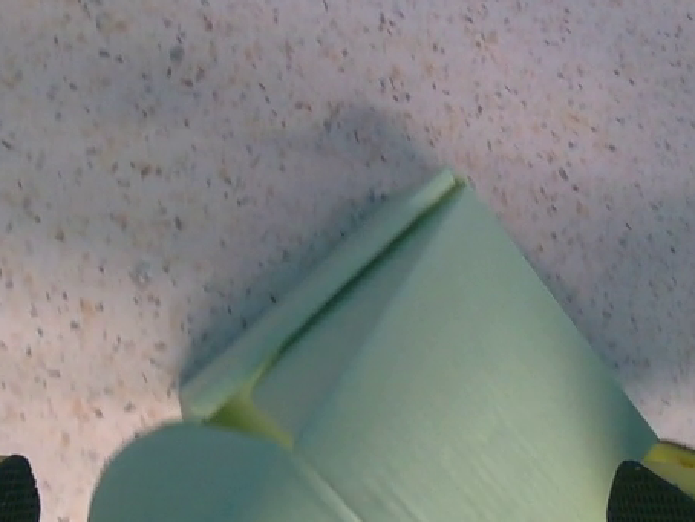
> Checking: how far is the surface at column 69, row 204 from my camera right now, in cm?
17
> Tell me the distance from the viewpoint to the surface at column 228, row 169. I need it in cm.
19
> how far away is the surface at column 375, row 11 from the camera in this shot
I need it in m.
0.22
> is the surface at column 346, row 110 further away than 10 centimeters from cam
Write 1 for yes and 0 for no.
1
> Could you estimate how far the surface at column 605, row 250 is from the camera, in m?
0.25
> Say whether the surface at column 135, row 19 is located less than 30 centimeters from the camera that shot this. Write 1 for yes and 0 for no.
1
